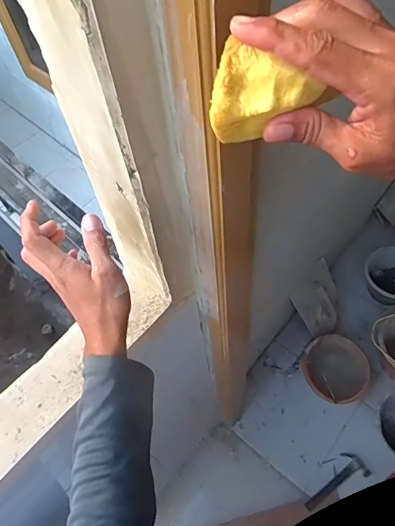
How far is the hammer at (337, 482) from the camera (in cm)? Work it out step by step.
Edges: (304, 505), (366, 466)
Actual span across the view ≈ 24.8 cm
Span in the image = √((366 − 304)² + (505 − 466)²) = 73 px
Focal length ≈ 400 px
Depth = focal length × actual span ÷ span in the image = 400 × 24.8 ÷ 73 = 135.9 cm
